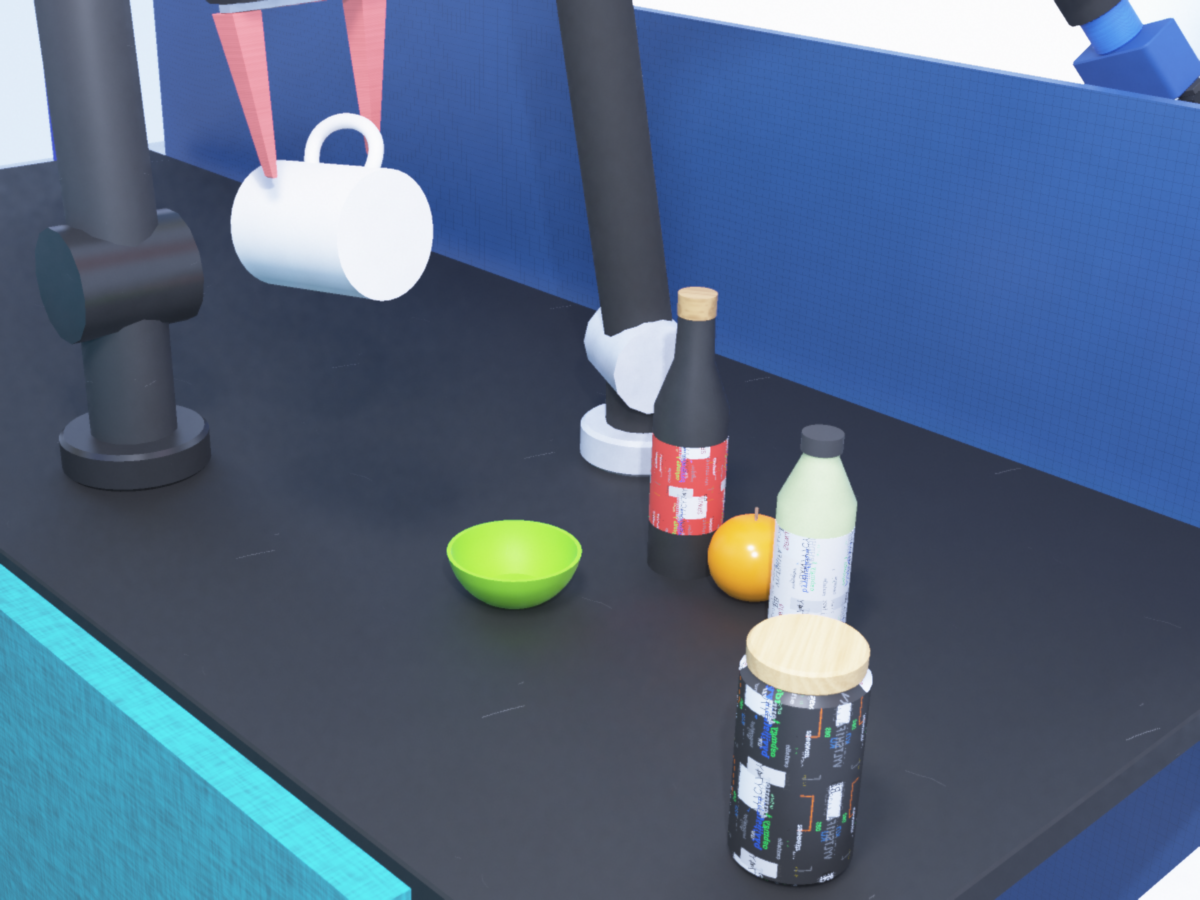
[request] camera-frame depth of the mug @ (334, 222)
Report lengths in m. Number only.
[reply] 1.04
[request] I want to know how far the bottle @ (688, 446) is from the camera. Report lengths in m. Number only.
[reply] 1.24
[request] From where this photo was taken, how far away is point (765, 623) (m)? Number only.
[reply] 0.93
